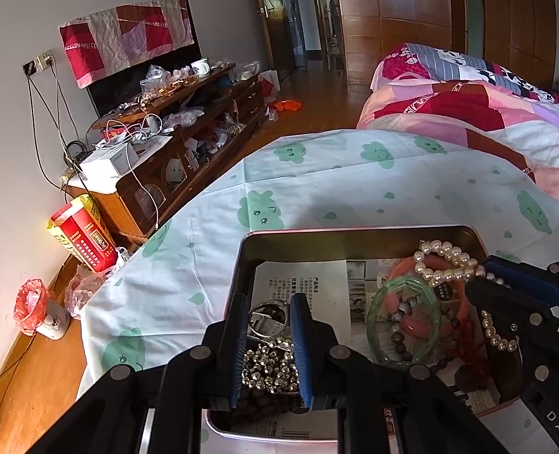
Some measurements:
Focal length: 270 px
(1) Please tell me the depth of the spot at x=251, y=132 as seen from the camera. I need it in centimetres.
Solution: 181 cm.
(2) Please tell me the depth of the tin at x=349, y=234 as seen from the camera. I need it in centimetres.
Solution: 20 cm.
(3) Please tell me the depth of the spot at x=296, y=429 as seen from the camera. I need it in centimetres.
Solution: 14 cm.
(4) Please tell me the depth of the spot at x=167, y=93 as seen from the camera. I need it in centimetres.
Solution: 105 cm.
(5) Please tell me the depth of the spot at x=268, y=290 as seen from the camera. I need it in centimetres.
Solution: 22 cm.
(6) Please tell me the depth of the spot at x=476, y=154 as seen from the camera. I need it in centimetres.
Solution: 31 cm.
